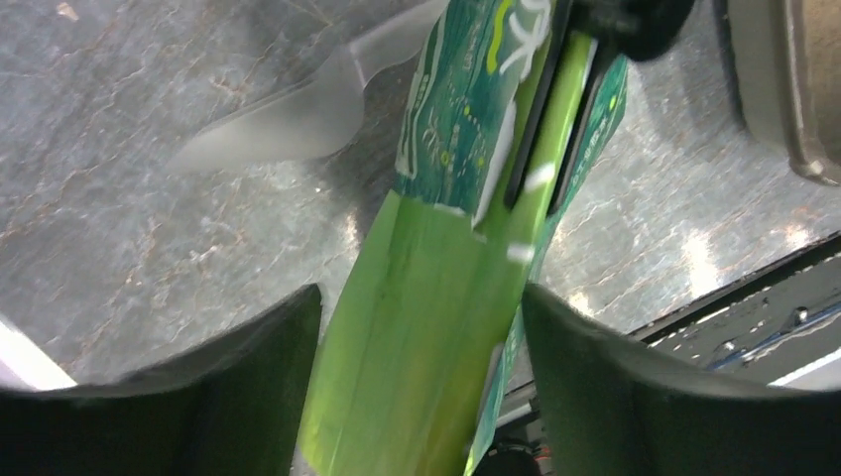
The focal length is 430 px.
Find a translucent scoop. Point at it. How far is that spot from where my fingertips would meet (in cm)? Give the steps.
Where the fingertips would meet: at (422, 292), depth: about 14.9 cm
Translucent scoop: at (296, 126), depth: about 26.6 cm
Forward = object depth - fingertip depth = 26.6 - 14.9 = 11.7 cm
Right of the fingertips: about -8.0 cm
Down from the fingertips: about -8.9 cm
Distance = sqrt(forward^2 + right^2 + down^2) = sqrt(11.7^2 + (-8.0)^2 + (-8.9)^2) = 16.7 cm
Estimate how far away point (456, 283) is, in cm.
12.4
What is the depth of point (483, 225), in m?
0.114
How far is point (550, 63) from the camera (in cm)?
8.8
